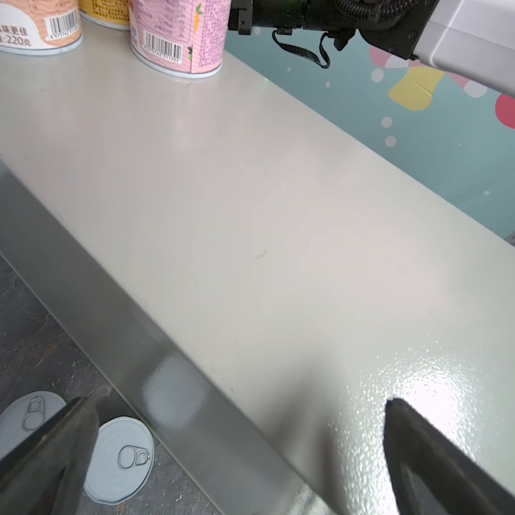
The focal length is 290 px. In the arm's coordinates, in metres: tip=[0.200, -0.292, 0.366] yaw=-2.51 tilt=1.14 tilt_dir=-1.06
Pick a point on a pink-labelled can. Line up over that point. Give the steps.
Pink-labelled can: pixel (177, 29)
Where the gripper would land: (168, 472)
Offset right in the image ≈ -0.044 m (measured in the arm's xy plane; from this camera angle, the point appears right of the landing spot)
Offset up in the image ≈ 0.218 m
Image right, in the arm's axes = (cos(yaw), sin(yaw)) = (cos(-2.51), sin(-2.51)) = (-0.807, -0.590)
Image up, in the arm's axes = (-sin(yaw), cos(yaw)) = (0.590, -0.807)
Move = offset right × image right + offset up × image up = -0.044 × (-0.807, -0.590) + 0.218 × (0.590, -0.807) = (0.164, -0.150) m
New position = tip + move = (0.200, -0.292) + (0.164, -0.150) = (0.364, -0.442) m
Length of the move = √(0.164² + (-0.150)²) = 0.222 m
Lined up already (within 0.02 m)? 0.222 ≥ 0.02, so no
